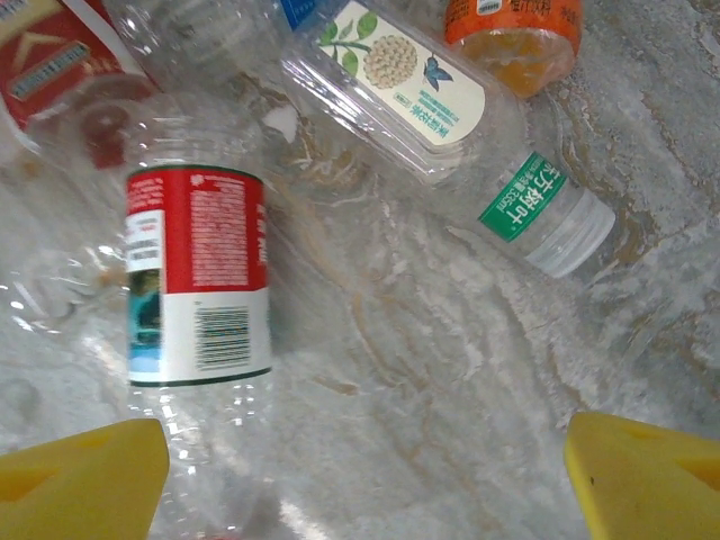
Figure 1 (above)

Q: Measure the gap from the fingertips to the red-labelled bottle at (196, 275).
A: about 11.5 cm
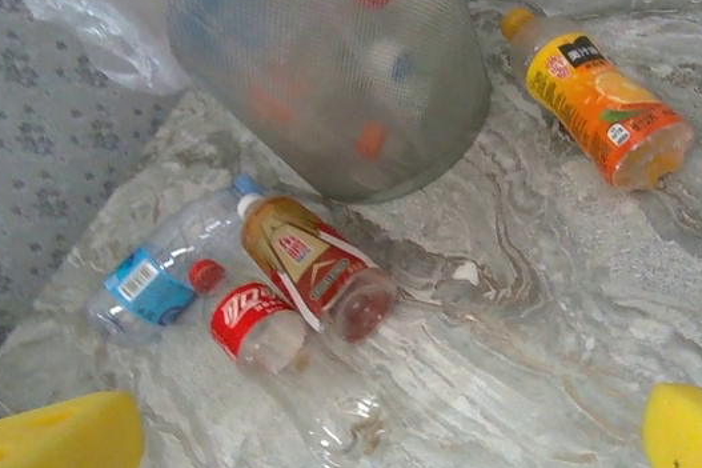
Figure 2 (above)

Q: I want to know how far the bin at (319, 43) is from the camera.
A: about 32.7 cm
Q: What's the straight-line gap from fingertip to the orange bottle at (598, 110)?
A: about 32.6 cm
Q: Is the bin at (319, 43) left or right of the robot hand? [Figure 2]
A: left
